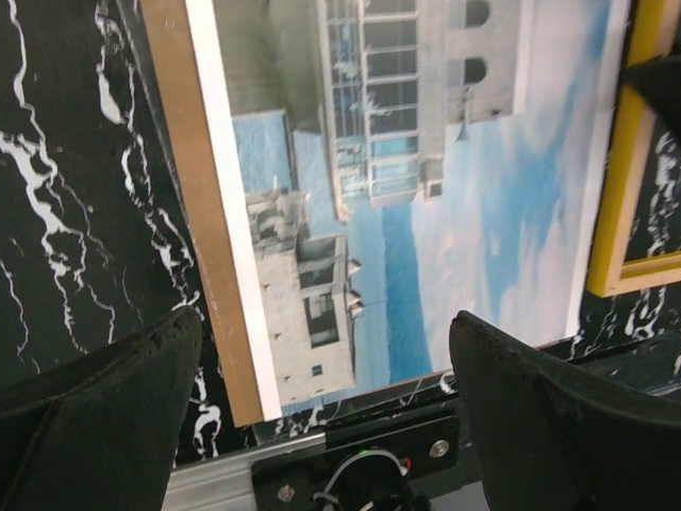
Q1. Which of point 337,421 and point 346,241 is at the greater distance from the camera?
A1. Point 337,421.

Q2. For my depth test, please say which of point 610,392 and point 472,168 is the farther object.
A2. point 472,168

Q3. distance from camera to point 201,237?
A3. Approximately 30.1 cm.

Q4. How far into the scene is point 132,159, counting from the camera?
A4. I'd estimate 27.4 cm.

